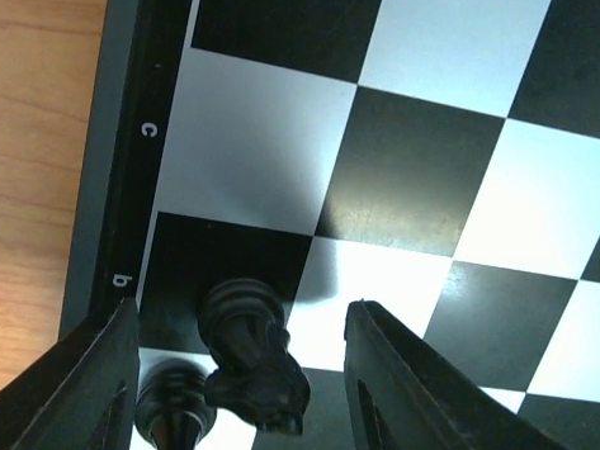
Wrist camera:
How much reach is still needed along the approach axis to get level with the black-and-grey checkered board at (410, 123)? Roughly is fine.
17 millimeters

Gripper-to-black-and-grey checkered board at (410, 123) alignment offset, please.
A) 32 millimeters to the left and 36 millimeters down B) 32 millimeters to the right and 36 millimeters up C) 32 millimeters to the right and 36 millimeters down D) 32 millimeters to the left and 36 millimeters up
B

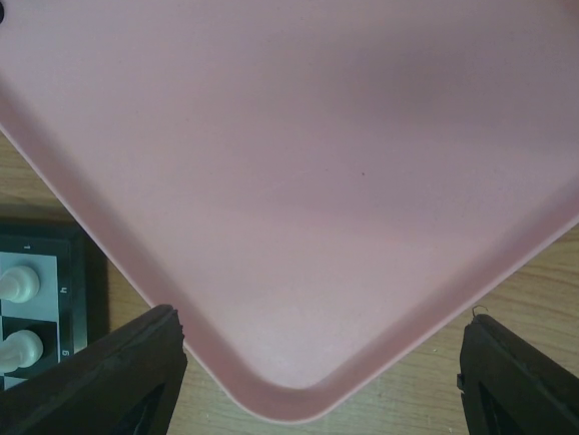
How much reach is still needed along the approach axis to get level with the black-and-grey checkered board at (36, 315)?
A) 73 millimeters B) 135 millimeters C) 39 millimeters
A

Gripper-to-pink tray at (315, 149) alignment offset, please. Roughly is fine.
6 millimeters to the left and 13 millimeters up

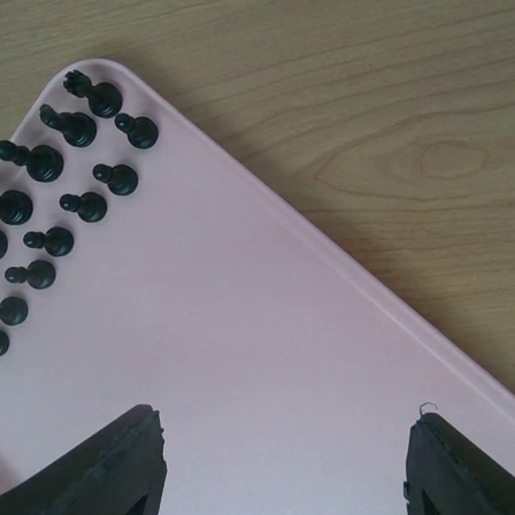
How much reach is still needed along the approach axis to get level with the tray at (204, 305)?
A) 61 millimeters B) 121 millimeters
B

